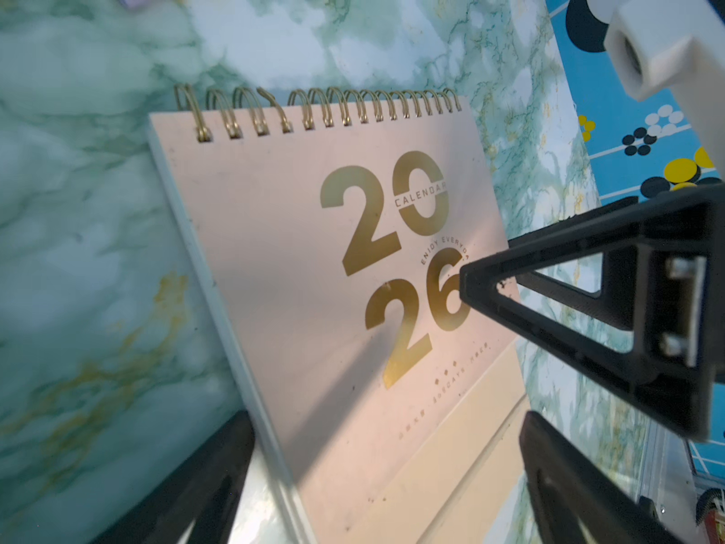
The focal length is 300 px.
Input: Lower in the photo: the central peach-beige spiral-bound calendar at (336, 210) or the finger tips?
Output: the finger tips
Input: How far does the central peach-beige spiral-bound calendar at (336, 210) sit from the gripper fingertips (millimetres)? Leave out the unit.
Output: 71
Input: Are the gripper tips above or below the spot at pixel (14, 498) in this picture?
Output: above
